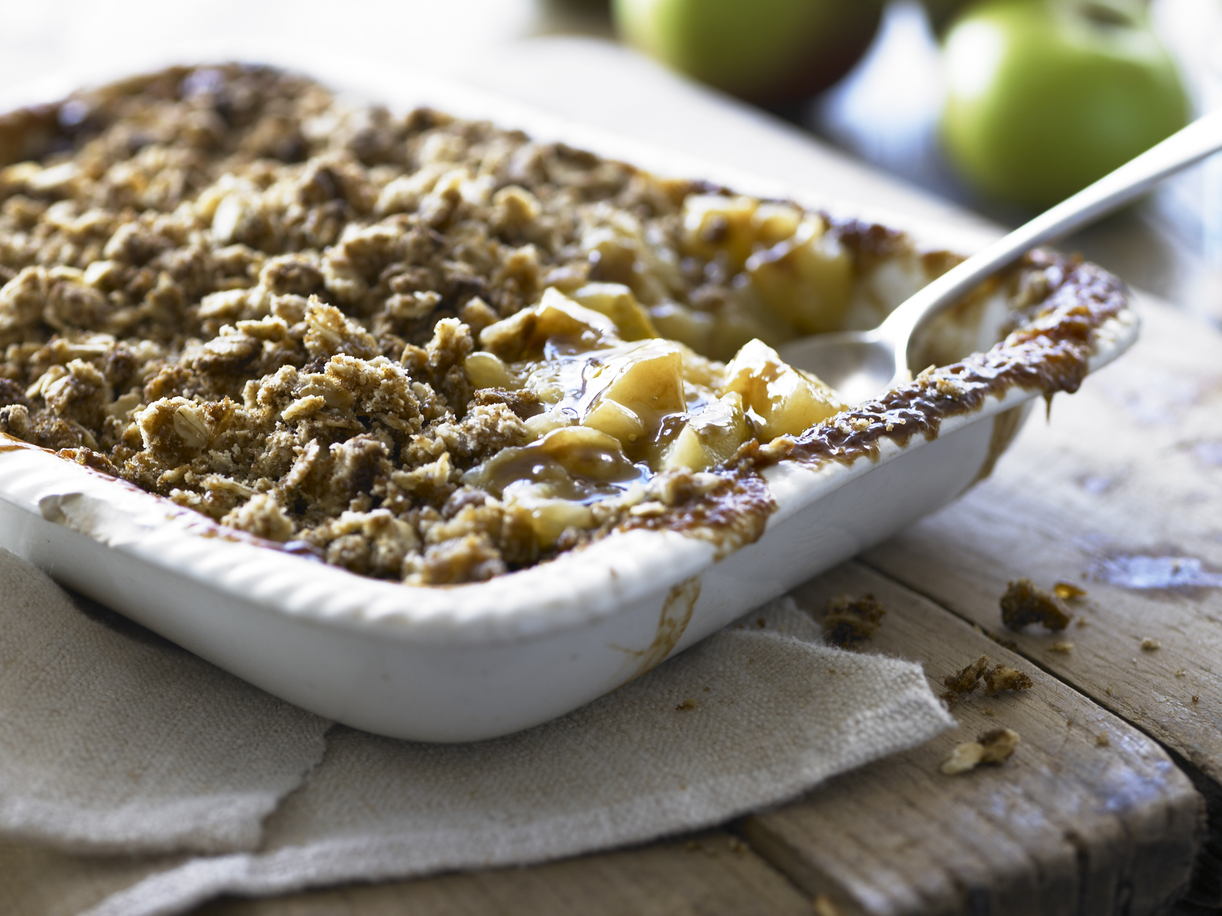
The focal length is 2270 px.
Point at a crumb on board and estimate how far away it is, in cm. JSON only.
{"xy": [987, 678], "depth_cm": 42.4}
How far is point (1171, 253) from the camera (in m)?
0.644
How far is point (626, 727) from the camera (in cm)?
41.5
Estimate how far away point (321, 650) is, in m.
0.387
